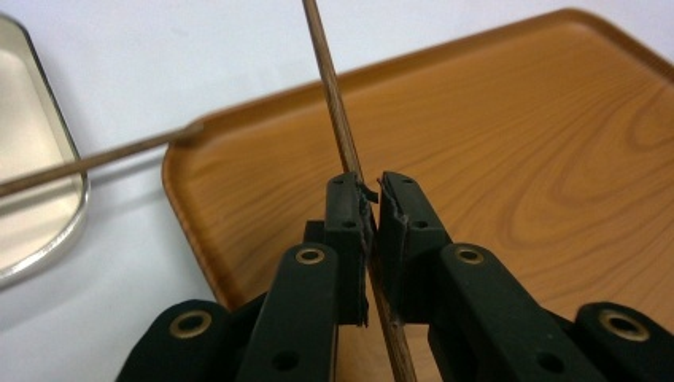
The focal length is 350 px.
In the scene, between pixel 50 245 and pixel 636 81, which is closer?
pixel 50 245

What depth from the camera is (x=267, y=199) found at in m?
0.153

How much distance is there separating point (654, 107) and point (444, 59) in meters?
0.167

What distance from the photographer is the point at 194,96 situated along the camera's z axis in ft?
0.600

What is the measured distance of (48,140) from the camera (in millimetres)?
153

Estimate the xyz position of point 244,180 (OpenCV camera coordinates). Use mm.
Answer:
(-42, -5, 157)

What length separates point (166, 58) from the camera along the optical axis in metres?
0.195

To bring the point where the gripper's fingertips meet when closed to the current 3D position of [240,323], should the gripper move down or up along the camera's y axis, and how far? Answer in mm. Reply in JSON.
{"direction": "down", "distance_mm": 18}

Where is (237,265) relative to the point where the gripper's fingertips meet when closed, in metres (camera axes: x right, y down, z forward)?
(-0.049, 0.023, 0.023)

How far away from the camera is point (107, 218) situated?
5.56 inches

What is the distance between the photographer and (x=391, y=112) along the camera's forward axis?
199 millimetres

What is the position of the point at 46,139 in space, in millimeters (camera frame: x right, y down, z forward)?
(-130, -23, 154)

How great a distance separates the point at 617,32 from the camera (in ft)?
0.960

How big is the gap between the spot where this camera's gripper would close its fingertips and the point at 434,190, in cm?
7.3

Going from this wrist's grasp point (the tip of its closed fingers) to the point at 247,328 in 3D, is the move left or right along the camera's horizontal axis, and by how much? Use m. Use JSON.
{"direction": "left", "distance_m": 0.027}

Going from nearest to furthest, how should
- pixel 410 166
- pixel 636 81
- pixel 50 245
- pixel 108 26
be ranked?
pixel 50 245 → pixel 410 166 → pixel 108 26 → pixel 636 81

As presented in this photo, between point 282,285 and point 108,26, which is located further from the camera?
point 108,26

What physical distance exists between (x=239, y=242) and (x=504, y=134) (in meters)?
0.165

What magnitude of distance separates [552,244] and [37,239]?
225 millimetres

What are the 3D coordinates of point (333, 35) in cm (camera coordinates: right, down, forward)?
(-0.2, -10.5, 23.4)

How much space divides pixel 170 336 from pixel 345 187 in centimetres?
5.5

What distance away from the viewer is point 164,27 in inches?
8.22

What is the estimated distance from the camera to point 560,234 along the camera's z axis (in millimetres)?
173

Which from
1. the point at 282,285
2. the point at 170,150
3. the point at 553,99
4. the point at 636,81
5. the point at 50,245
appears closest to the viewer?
the point at 282,285

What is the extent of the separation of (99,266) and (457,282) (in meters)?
0.132
